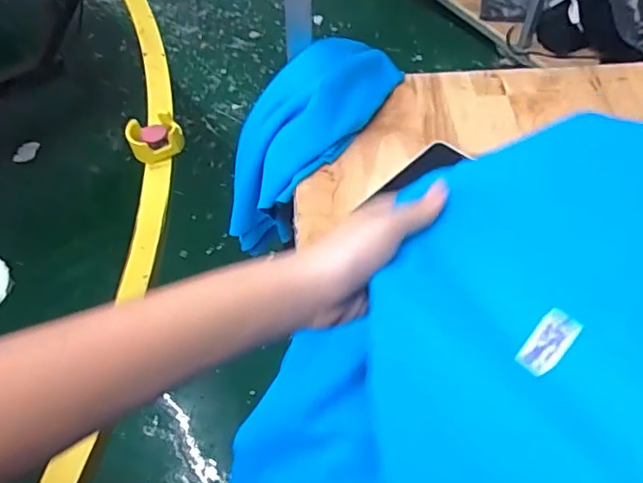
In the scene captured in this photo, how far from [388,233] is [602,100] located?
0.497 m

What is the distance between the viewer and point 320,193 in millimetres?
602

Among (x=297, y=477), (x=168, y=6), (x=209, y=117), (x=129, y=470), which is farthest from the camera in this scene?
(x=168, y=6)

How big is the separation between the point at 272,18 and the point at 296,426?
6.969 feet

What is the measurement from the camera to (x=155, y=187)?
2.717 ft

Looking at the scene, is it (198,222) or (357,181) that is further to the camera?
(198,222)

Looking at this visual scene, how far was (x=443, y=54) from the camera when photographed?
6.813ft

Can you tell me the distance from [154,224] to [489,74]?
0.497m

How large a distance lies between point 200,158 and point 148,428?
2.934ft

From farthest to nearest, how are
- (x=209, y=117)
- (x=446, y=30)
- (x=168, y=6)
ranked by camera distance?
(x=168, y=6)
(x=446, y=30)
(x=209, y=117)

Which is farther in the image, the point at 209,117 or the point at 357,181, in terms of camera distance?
the point at 209,117

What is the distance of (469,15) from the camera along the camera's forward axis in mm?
2044

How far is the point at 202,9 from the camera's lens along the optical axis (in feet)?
7.780

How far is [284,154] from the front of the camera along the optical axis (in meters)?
0.622

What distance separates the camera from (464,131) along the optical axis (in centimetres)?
65.3

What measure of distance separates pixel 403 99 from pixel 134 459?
967mm

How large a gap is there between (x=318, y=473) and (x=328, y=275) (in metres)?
0.153

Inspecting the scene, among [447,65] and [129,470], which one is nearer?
[129,470]

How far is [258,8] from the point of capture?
2333 mm

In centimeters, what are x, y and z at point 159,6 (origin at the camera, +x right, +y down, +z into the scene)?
(-69.7, -100.8, 237.7)

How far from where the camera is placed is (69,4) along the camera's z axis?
1.461 meters

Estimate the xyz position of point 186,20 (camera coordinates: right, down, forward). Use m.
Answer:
(-0.565, -0.921, 2.314)

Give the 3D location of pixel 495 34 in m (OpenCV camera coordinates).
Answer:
(0.606, -0.724, 1.990)
